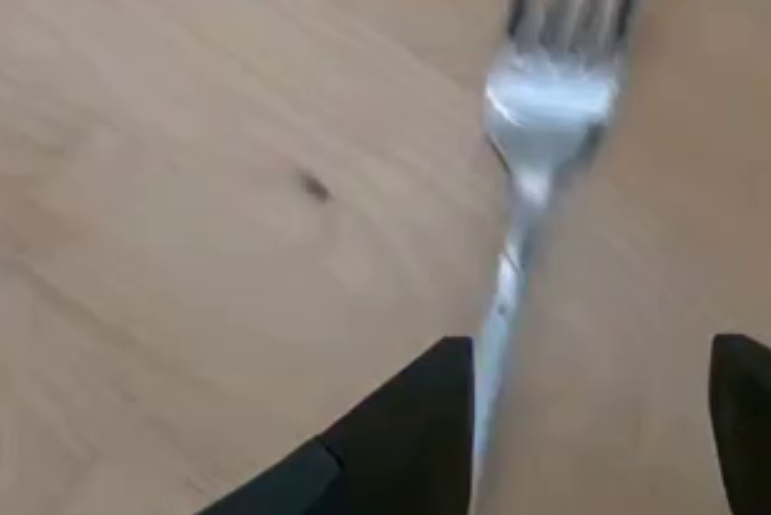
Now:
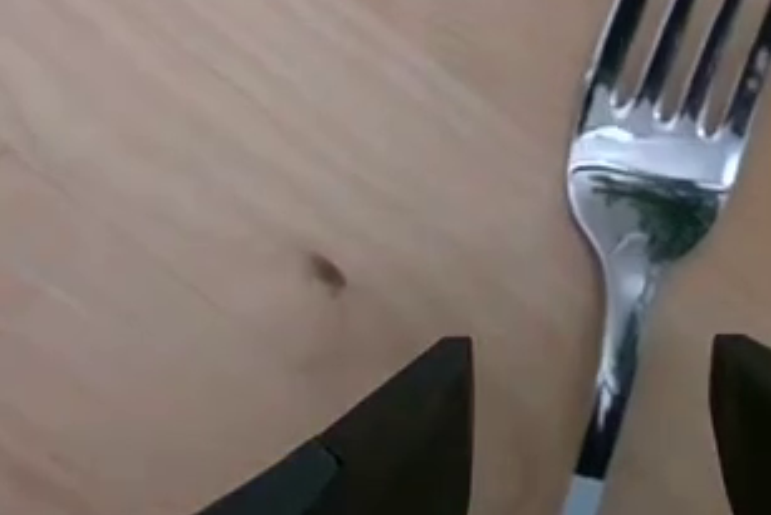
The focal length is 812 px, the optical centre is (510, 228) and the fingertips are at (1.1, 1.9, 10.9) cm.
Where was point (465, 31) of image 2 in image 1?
[410, 16]
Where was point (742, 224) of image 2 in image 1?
[619, 139]
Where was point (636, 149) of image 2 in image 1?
[534, 88]
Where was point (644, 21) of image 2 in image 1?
out of view
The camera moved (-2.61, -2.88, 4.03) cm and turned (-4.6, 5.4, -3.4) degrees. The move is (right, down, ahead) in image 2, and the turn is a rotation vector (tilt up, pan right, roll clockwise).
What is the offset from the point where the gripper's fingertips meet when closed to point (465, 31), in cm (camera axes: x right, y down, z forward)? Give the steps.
In image 1: (410, 16)
Lens distortion: small
Corrected for the turn = (410, 16) rotated by (4.6, -5.4, 3.4) degrees = (343, -67)
Disparity in x = 343 − 465 = -122 px
Pixels from centre = 343 − 510 = -167 px
Depth = (focal length × move right − pixels from centre × move ahead) / disparity = (812 × (-2.61) − (-167) × 4.03) / (-122) = (-2119.32 − (-673.01)) / (-122) = -1446.31 / (-122) = 11.9 cm
Right of the camera = (x − centre x) × depth / focal length = (465 − 510) × 11.9 / 812 = -0.7 cm
Down from the camera = (y − centre y) × depth / focal length = (31 − 228) × 11.9 / 812 = -2.9 cm
From the fingertips = (right, down, depth) − fingertips = (-0.7, -2.9, 11.9) − (1.1, 1.9, 10.9) = (-1.8, -4.8, 1.0) cm
Would closing now pinch that exact spot? no
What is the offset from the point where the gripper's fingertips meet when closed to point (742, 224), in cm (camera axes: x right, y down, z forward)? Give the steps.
In image 1: (619, 139)
Lens distortion: small
Corrected for the turn = (619, 139) rotated by (4.6, -5.4, 3.4) degrees = (550, 78)
Disparity in x = 550 − 742 = -192 px
Pixels from centre = 550 − 510 = 40 px
Depth = (focal length × move right − pixels from centre × move ahead) / disparity = (812 × (-2.61) − 40 × 4.03) / (-192) = (-2119.32 − 161.2) / (-192) = -2280.52 / (-192) = 11.9 cm
Right of the camera = (x − centre x) × depth / focal length = (742 − 510) × 11.9 / 812 = 3.4 cm
Down from the camera = (y − centre y) × depth / focal length = (224 − 228) × 11.9 / 812 = -0.1 cm
From the fingertips = (right, down, depth) − fingertips = (3.4, -0.1, 11.9) − (1.1, 1.9, 10.9) = (2.3, -2.0, 1.0) cm
Would closing now pinch that exact spot? no
